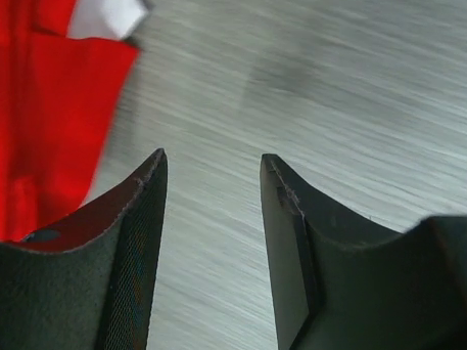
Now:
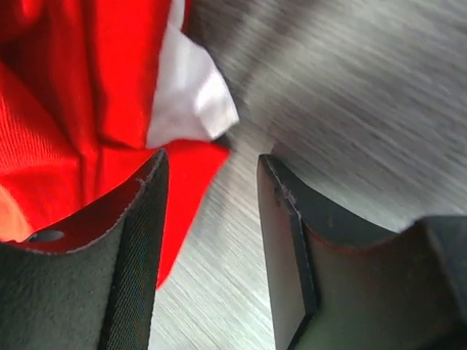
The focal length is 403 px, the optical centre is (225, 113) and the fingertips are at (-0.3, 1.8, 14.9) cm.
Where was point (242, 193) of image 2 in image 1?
[157, 91]
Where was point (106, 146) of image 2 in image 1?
[36, 33]
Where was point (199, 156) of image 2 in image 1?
[110, 55]
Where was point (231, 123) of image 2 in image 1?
[139, 21]
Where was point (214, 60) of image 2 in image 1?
out of view
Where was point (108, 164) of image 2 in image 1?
[37, 50]
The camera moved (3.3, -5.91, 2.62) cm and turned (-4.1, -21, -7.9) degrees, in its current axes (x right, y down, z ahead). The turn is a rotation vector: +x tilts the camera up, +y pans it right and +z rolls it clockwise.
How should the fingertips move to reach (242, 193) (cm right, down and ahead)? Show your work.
Match in image 1: (157, 91)
Lens distortion: small
Corrected for the turn = (157, 91) rotated by (4.1, 21, 7.9) degrees = (312, 62)
Parallax in y = 62 - 193 = -131 px
Pixels from centre = 62 - 113 = -51 px
Depth = (focal length × move down - pixels from centre × move ahead) / parallax = (403 × (-5.91) - (-51) × 2.62) / (-131) = (-2381.73 - (-133.62)) / (-131) = -2248.11 / (-131) = 17.2 cm
Right of the camera = (x - centre x) × depth / focal length = (242 - 225) × 17.2 / 403 = 0.7 cm
Down from the camera = (y - centre y) × depth / focal length = (193 - 113) × 17.2 / 403 = 3.4 cm
From the fingertips = (right, down, depth) - fingertips = (0.7, 3.4, 17.2) - (-0.3, 1.8, 14.9) = (1.0, 1.6, 2.3) cm
Between the fingers? no
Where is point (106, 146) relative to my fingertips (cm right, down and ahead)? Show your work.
Match in image 1: (36, 33)
Lens distortion: small
Corrected for the turn = (36, 33) rotated by (4.1, 21, 7.9) degrees = (207, -3)
Parallax in y = -3 - 146 = -149 px
Pixels from centre = -3 - 113 = -116 px
Depth = (focal length × move down - pixels from centre × move ahead) / parallax = (403 × (-5.91) - (-116) × 2.62) / (-149) = (-2381.73 - (-303.92)) / (-149) = -2077.81 / (-149) = 13.9 cm
Right of the camera = (x - centre x) × depth / focal length = (106 - 225) × 13.9 / 403 = -4.1 cm
Down from the camera = (y - centre y) × depth / focal length = (146 - 113) × 13.9 / 403 = 1.1 cm
From the fingertips = (right, down, depth) - fingertips = (-4.1, 1.1, 13.9) - (-0.3, 1.8, 14.9) = (-3.8, -0.7, -1.0) cm
Between the fingers? maybe
